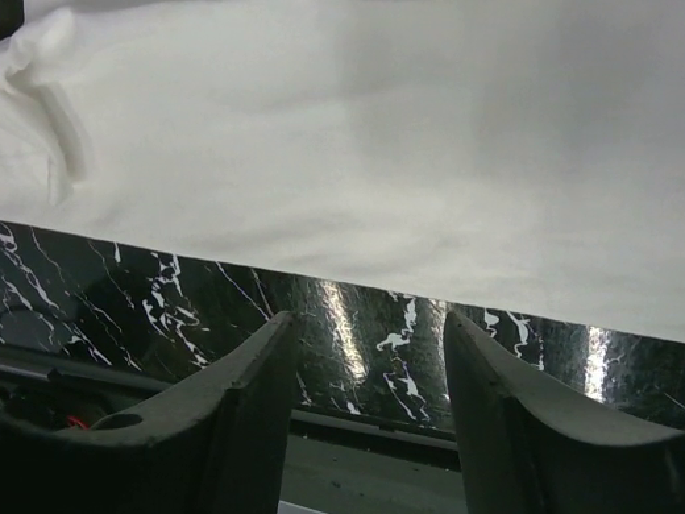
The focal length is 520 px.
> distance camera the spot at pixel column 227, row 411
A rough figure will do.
Its depth is about 0.08 m.
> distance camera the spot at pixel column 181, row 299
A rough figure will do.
Its depth is about 0.33 m.
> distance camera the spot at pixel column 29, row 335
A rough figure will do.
Its depth is about 0.47 m.
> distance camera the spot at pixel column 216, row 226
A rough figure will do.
Its depth is about 0.26 m.
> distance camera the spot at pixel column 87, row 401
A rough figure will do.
Its depth is about 0.49 m.
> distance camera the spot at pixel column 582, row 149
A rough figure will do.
Its depth is about 0.17 m.
